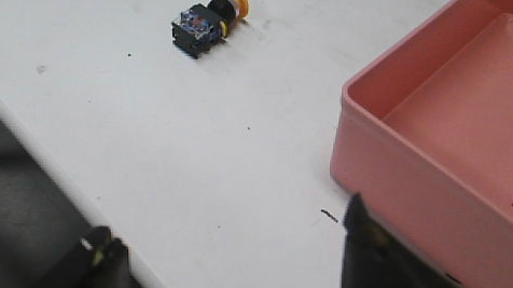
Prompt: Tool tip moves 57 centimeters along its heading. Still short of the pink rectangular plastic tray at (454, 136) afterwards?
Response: no

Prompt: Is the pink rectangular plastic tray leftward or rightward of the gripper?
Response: right

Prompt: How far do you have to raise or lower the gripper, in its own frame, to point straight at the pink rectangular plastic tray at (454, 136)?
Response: 10.7 centimeters down

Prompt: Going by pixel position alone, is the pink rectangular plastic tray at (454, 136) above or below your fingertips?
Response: above

